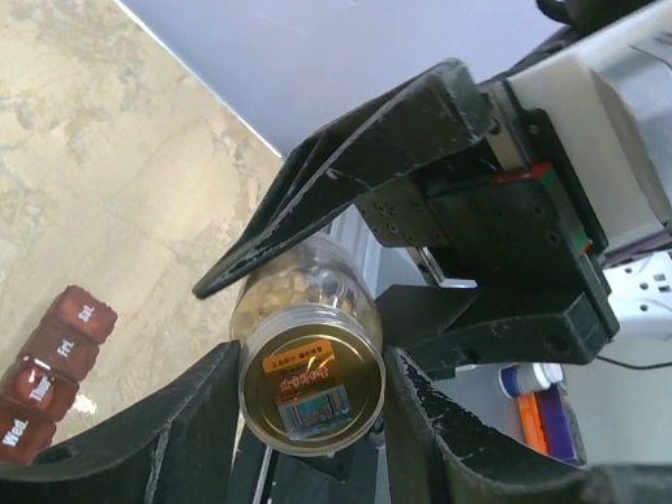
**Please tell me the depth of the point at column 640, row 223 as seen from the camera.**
14 cm

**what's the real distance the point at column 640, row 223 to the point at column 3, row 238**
37 cm

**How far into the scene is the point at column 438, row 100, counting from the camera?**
13 cm

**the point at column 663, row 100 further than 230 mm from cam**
nope

